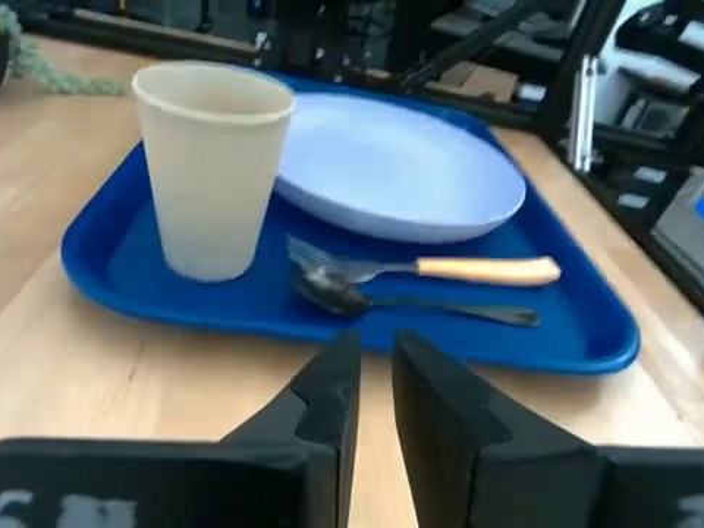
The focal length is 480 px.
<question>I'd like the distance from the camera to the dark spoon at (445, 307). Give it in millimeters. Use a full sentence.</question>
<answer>The camera sees the dark spoon at (445, 307) at a depth of 312 millimeters.</answer>
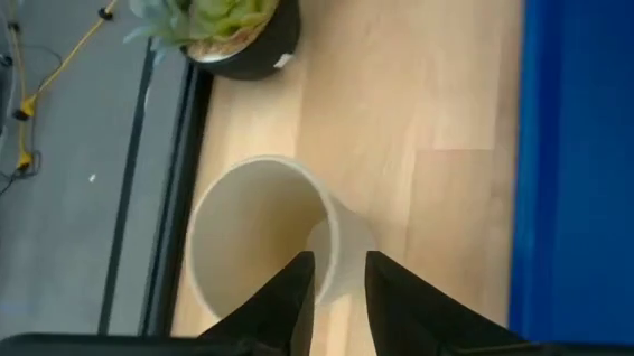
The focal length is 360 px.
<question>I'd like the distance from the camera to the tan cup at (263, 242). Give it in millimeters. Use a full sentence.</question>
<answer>The camera sees the tan cup at (263, 242) at a depth of 207 millimeters.</answer>
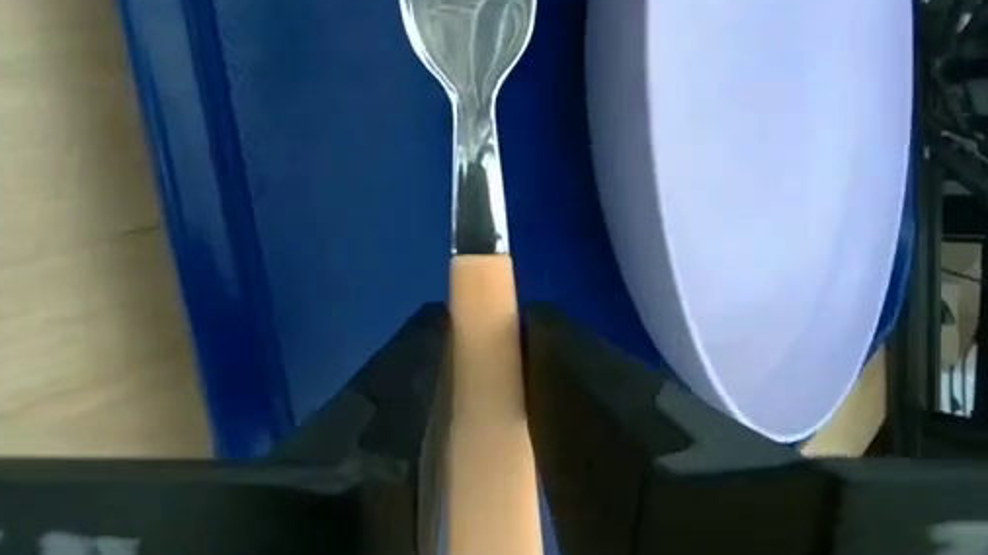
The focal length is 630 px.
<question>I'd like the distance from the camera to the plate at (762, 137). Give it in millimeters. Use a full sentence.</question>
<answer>The camera sees the plate at (762, 137) at a depth of 255 millimeters.</answer>
